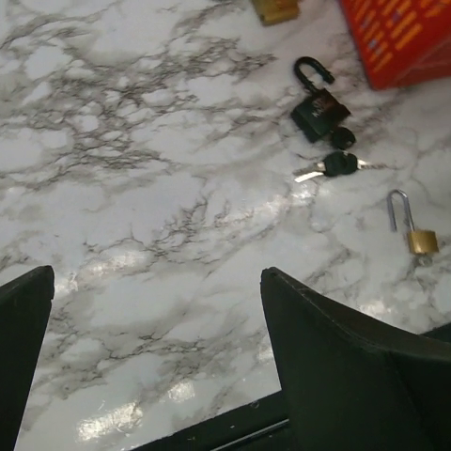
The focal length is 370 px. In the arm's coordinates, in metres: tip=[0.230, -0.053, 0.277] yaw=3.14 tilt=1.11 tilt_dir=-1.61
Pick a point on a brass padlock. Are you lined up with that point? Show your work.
Brass padlock: at (423, 241)
Where the gripper would land if lowered vertically: (150, 302)
Error right in the image ~ 0.317 m
Error up in the image ~ 0.068 m
Image right, in the arm's axes = (cos(yaw), sin(yaw)) = (cos(3.14), sin(3.14)) = (-1.000, 0.002)
Image up, in the arm's axes = (-sin(yaw), cos(yaw)) = (-0.002, -1.000)
Move = error right * image right + error up * image up = 0.317 * (-1.000, 0.002) + 0.068 * (-0.002, -1.000) = (-0.317, -0.067) m
New position = tip + move = (0.230, -0.053) + (-0.317, -0.067) = (-0.087, -0.120) m
Distance to move = sqrt((-0.317)**2 + (-0.067)**2) = 0.324 m
Lined up (within 0.02 m)? 0.324 >= 0.02, so no
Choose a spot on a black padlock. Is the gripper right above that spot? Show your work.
Black padlock: at (318, 116)
Where the gripper would land if lowered vertically: (150, 302)
Error right in the image ~ 0.195 m
Error up in the image ~ 0.212 m
Image right, in the arm's axes = (cos(yaw), sin(yaw)) = (cos(3.14), sin(3.14)) = (-1.000, 0.002)
Image up, in the arm's axes = (-sin(yaw), cos(yaw)) = (-0.002, -1.000)
Move = error right * image right + error up * image up = 0.195 * (-1.000, 0.002) + 0.212 * (-0.002, -1.000) = (-0.195, -0.212) m
New position = tip + move = (0.230, -0.053) + (-0.195, -0.212) = (0.035, -0.265) m
Distance to move = sqrt((-0.195)**2 + (-0.212)**2) = 0.288 m
Lined up (within 0.02 m)? 0.288 >= 0.02, so no
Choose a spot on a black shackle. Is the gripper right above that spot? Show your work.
Black shackle: at (305, 60)
Where the gripper would land if lowered vertically: (150, 302)
Error right in the image ~ 0.196 m
Error up in the image ~ 0.302 m
Image right, in the arm's axes = (cos(yaw), sin(yaw)) = (cos(3.14), sin(3.14)) = (-1.000, 0.002)
Image up, in the arm's axes = (-sin(yaw), cos(yaw)) = (-0.002, -1.000)
Move = error right * image right + error up * image up = 0.196 * (-1.000, 0.002) + 0.302 * (-0.002, -1.000) = (-0.197, -0.302) m
New position = tip + move = (0.230, -0.053) + (-0.197, -0.302) = (0.033, -0.355) m
Distance to move = sqrt((-0.197)**2 + (-0.302)**2) = 0.361 m
Lined up (within 0.02 m)? 0.361 >= 0.02, so no
